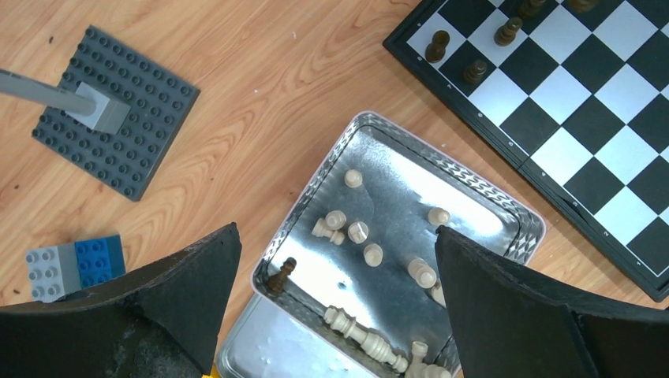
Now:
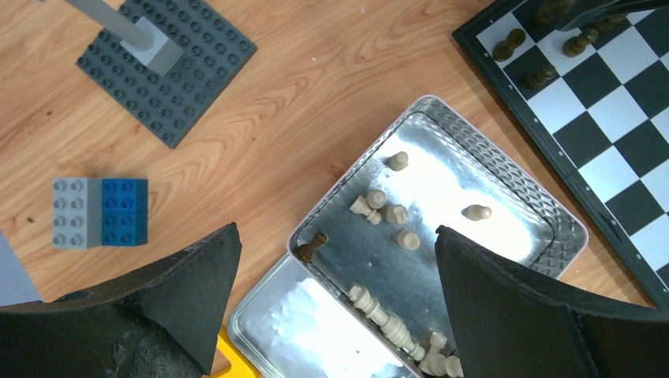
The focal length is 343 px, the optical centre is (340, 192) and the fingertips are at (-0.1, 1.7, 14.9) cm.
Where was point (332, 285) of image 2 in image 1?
[308, 311]
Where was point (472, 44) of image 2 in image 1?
[403, 51]
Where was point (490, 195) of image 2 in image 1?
[449, 196]
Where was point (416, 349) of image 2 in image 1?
[398, 361]
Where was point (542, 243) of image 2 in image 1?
[509, 235]
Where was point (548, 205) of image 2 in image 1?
[504, 199]
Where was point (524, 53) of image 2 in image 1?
[456, 51]
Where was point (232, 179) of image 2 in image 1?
[198, 221]
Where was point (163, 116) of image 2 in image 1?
[122, 173]
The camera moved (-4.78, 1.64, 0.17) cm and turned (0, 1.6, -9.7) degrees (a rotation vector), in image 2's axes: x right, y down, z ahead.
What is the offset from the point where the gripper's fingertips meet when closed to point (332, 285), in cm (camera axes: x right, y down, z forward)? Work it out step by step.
Match in image 1: (308, 311)
Lens distortion: small
With the camera's turn undone = (308, 311) rotated by (0, -1.6, 9.7) degrees = (279, 304)
Shift in x = 279 - 332 = -53 px
Pixels from centre = 279 - 340 = -61 px
Depth = (focal length * move right - pixels from centre * move ahead) / shift = (343 * (-4.78) - (-61) * 0.17) / (-53) = (-1639.54 - (-10.37)) / (-53) = -1629.17 / (-53) = 30.7 cm
Right of the camera = (x - centre x) * depth / focal length = (332 - 340) * 30.7 / 343 = -0.7 cm
Down from the camera = (y - centre y) * depth / focal length = (285 - 192) * 30.7 / 343 = 8.3 cm
Offset = (right, down, depth) - fingertips = (-0.7, 8.3, 30.7) - (-0.1, 1.7, 14.9) = (-0.6, 6.6, 15.8) cm
Between the fingers? no
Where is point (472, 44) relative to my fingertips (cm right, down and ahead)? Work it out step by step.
Match in image 1: (403, 51)
Lens distortion: small
With the camera's turn undone = (403, 51) rotated by (0, -1.6, 9.7) degrees = (416, 64)
Shift in x = 416 - 472 = -56 px
Pixels from centre = 416 - 340 = 76 px
Depth = (focal length * move right - pixels from centre * move ahead) / shift = (343 * (-4.78) - 76 * 0.17) / (-56) = (-1639.54 - 12.92) / (-56) = -1652.46 / (-56) = 29.5 cm
Right of the camera ~ 11.4 cm
Down from the camera ~ -12.9 cm
Offset = (right, down, depth) - fingertips = (11.4, -12.9, 29.5) - (-0.1, 1.7, 14.9) = (11.5, -14.6, 14.6) cm
Between the fingers? no
